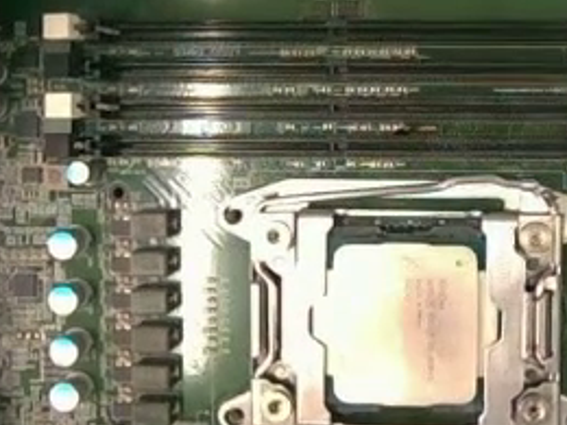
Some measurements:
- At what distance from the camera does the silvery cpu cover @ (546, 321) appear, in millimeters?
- Its depth is about 223 mm.
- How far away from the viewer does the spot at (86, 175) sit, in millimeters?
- 239 mm.
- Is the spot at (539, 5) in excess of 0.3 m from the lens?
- No
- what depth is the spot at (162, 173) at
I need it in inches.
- Roughly 9.6 in.
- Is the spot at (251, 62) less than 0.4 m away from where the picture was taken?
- Yes
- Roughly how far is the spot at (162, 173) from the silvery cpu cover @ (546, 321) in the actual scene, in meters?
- roughly 0.111 m
